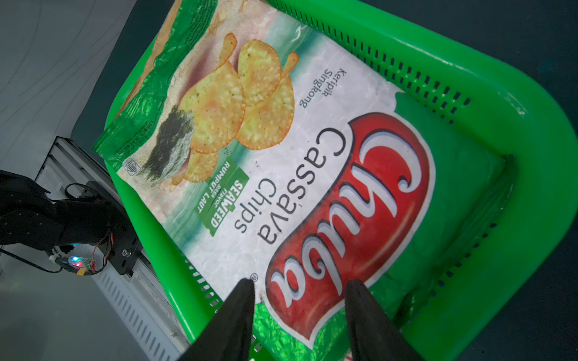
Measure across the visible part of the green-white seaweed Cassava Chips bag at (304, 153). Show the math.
Physical size ≈ 18.4 cm
Endpoints: (212, 287), (366, 65)
Size in the image = √((366 − 212)² + (287 − 65)²) = 270 px
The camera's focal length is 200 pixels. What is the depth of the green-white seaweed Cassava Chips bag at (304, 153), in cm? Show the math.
Depth = focal length × physical size / size in the image = 200 × 18.4 / 270 = 13.6 cm
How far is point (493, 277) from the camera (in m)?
0.109
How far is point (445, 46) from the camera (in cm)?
13.8
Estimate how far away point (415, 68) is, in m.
0.154
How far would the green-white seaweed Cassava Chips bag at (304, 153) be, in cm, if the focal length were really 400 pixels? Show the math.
Depth = focal length × physical size / size in the image = 400 × 18.4 / 270 = 27.3 cm
